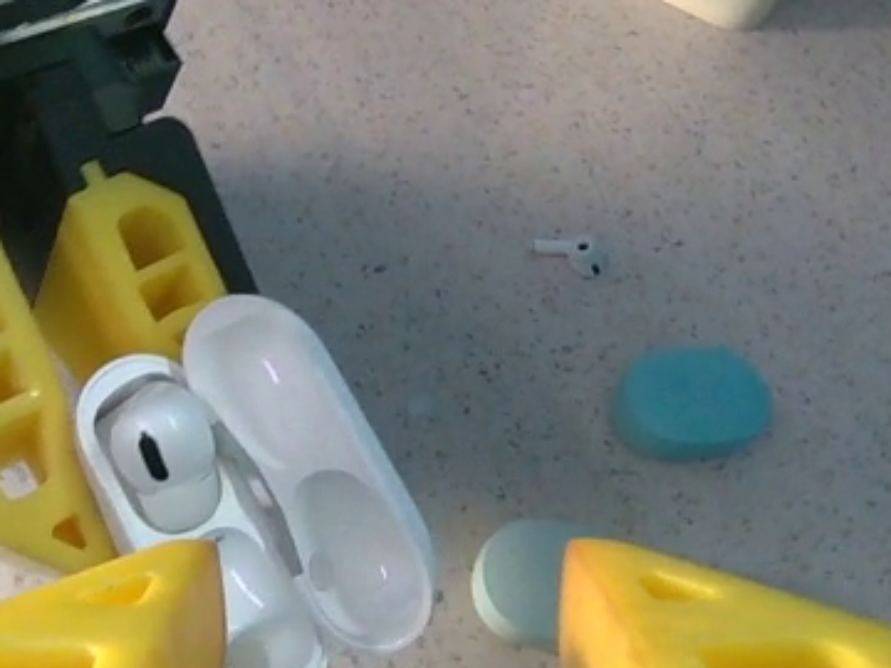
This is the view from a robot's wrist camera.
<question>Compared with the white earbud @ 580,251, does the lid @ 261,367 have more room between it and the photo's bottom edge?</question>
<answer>No</answer>
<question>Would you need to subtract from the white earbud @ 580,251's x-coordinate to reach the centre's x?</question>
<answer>Yes</answer>
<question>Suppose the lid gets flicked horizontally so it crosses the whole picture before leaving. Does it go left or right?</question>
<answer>Right</answer>
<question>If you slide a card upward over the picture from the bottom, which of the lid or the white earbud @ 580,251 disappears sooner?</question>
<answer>The lid</answer>
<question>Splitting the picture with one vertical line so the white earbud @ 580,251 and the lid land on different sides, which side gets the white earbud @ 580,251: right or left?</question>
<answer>Right</answer>
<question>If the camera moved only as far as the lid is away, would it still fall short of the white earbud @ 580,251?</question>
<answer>Yes</answer>
